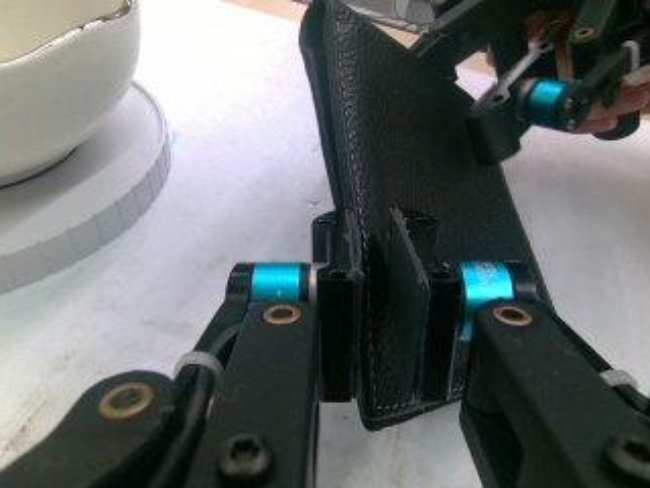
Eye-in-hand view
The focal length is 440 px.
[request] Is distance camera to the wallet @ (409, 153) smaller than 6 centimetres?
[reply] no
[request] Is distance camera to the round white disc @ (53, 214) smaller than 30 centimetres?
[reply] yes
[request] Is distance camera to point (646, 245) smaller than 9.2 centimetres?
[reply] no
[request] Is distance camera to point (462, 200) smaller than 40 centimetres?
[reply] yes
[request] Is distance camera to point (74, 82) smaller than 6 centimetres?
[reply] no
